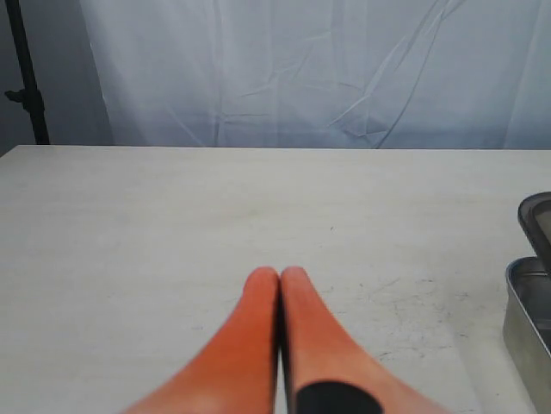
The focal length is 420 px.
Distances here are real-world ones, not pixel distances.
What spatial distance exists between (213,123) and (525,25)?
52.0cm

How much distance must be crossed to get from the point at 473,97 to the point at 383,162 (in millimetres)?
210

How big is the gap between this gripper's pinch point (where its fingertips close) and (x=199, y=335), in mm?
260

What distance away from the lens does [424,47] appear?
26.67 inches

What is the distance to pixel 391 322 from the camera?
367 millimetres

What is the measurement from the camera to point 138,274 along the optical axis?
421mm

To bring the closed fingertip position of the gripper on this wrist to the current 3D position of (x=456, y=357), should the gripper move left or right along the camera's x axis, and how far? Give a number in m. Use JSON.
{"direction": "right", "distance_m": 0.141}

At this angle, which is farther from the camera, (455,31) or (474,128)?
(474,128)

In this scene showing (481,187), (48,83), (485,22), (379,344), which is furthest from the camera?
(48,83)

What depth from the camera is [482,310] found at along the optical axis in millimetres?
380

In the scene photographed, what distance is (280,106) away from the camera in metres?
0.731

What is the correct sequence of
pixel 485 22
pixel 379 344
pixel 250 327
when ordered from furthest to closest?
pixel 485 22 → pixel 379 344 → pixel 250 327

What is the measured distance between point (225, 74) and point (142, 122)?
17.5cm

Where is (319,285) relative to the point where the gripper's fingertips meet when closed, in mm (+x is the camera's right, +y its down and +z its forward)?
(41, 62, 287)

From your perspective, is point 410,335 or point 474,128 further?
point 474,128

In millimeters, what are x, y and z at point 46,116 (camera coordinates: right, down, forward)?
(-402, -124, 752)

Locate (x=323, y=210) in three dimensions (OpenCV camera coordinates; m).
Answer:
(0.060, 0.029, 0.527)

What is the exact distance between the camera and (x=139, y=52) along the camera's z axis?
694 mm

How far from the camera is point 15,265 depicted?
0.435m

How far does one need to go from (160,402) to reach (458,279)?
16.18 inches

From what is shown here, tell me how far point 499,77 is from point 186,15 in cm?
51.2

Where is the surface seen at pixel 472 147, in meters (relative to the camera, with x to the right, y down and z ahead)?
(0.350, -0.072, 0.759)

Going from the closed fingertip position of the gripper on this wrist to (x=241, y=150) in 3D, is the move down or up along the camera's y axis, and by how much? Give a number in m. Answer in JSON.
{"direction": "up", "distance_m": 0.092}

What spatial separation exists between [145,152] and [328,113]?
314 mm

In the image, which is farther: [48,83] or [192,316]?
[48,83]

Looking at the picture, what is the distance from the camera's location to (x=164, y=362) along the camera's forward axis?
13.03 inches

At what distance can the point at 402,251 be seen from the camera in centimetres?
45.5
